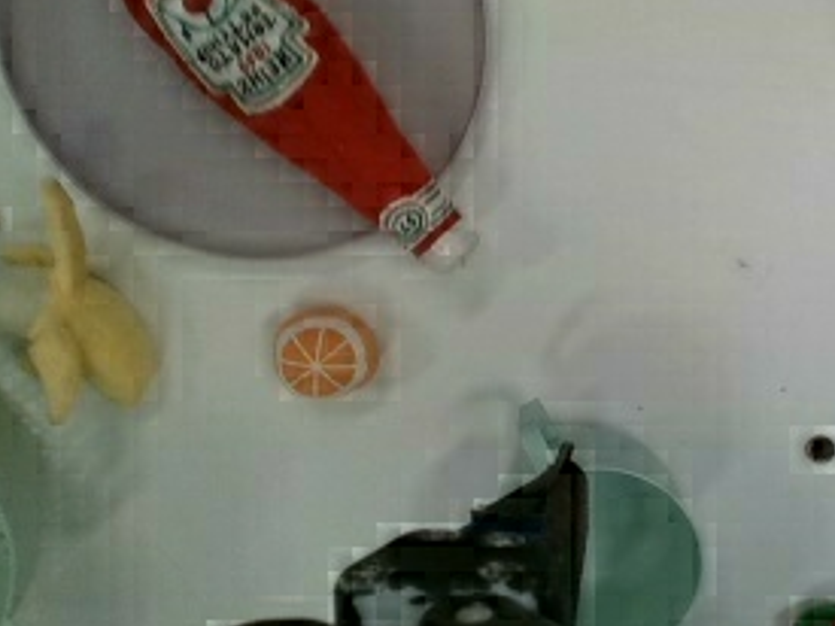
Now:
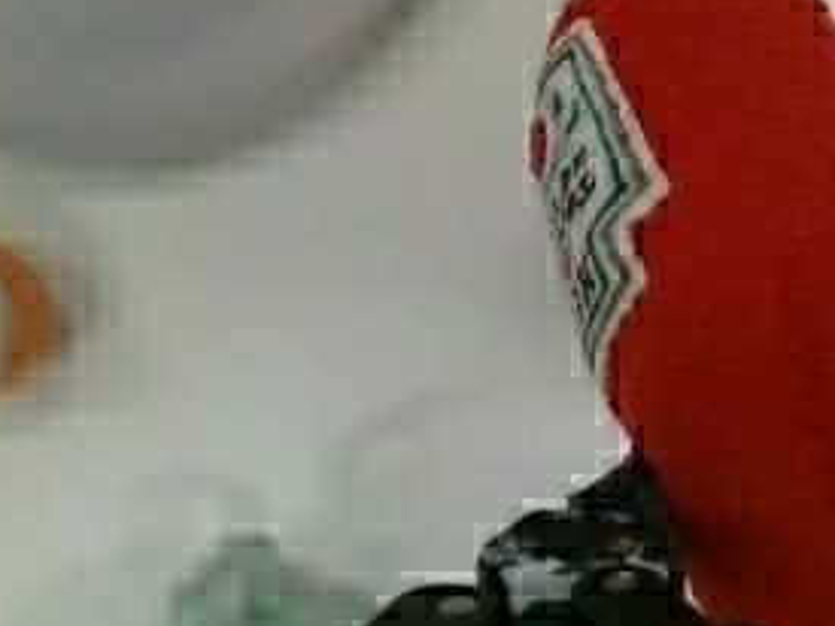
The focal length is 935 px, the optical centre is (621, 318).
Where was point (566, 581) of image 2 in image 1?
on the gripper
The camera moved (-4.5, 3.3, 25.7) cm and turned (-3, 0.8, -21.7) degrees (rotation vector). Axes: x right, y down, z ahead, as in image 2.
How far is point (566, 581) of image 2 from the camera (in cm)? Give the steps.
Same point in image 1: it moves with the camera, so can't triangulate
Depth ≈ 10.9 cm
